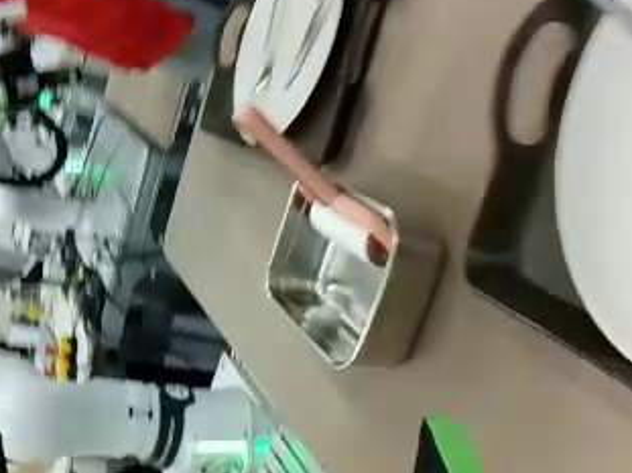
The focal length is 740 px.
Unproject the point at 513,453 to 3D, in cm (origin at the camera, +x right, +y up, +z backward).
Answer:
(13.1, -14.0, -45.7)

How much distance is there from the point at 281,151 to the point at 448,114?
0.14 m

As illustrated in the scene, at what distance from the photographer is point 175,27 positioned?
5.073 feet

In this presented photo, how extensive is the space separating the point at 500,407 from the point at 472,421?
2.8 centimetres

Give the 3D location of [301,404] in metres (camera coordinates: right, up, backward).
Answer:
(-0.012, -0.162, -0.697)

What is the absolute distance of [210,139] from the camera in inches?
41.66

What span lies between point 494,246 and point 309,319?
19.8 centimetres

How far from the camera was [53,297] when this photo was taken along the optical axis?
2552mm

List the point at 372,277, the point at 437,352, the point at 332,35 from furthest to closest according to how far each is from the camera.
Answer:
1. the point at 332,35
2. the point at 372,277
3. the point at 437,352

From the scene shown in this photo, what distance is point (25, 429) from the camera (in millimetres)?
886

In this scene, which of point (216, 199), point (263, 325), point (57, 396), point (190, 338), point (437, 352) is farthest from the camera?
point (190, 338)

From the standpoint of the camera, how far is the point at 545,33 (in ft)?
1.65

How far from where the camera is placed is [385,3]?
0.70m

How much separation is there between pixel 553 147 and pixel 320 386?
1.052ft

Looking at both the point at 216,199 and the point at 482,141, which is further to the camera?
the point at 216,199

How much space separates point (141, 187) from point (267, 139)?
151.7cm

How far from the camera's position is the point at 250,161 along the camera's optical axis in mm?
916

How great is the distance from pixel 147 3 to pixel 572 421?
1.34 m

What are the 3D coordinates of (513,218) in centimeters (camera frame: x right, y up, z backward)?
(13.6, 1.3, -49.8)

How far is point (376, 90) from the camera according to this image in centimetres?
69.1

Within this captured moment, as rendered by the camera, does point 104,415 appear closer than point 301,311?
No

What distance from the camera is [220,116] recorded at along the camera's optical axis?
100.7 centimetres
